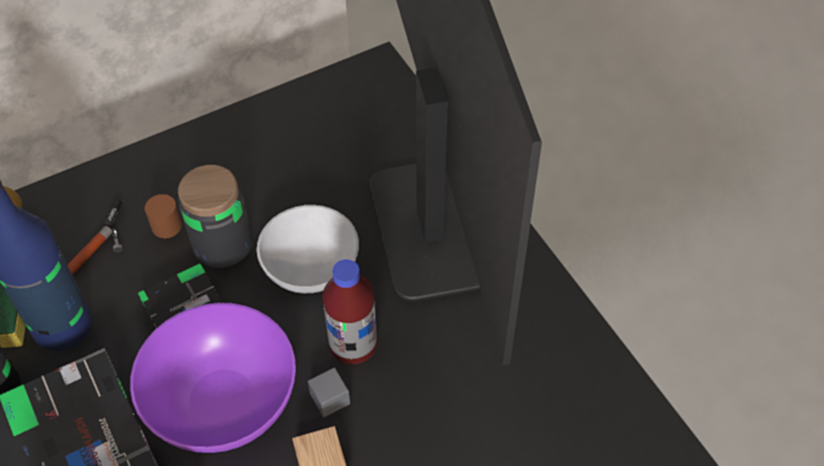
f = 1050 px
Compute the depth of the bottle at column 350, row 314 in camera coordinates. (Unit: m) 1.21 m, roughly.
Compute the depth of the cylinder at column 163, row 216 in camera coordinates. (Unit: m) 1.39 m, roughly.
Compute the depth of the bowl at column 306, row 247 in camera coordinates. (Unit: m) 1.41 m, roughly.
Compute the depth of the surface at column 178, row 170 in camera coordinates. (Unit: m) 1.49 m, roughly.
